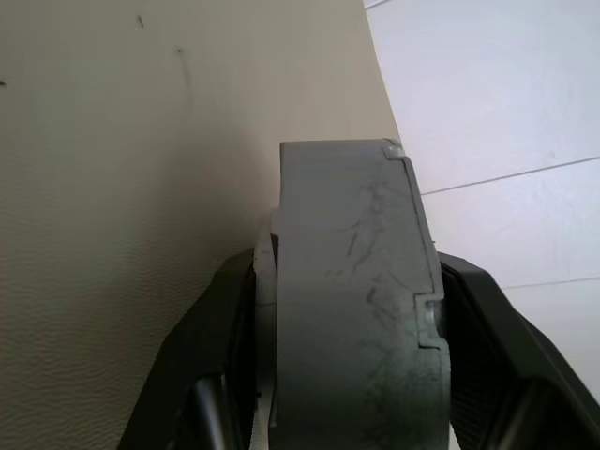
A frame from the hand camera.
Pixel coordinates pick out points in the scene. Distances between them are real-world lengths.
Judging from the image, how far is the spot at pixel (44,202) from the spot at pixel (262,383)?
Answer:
6cm
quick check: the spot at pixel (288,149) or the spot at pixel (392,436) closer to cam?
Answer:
the spot at pixel (392,436)
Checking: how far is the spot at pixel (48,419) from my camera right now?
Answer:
7cm
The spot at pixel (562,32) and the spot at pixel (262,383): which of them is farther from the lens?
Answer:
the spot at pixel (562,32)
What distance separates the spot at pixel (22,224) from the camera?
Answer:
7cm
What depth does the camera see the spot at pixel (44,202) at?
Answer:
8cm
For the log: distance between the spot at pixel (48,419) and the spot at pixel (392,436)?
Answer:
6cm
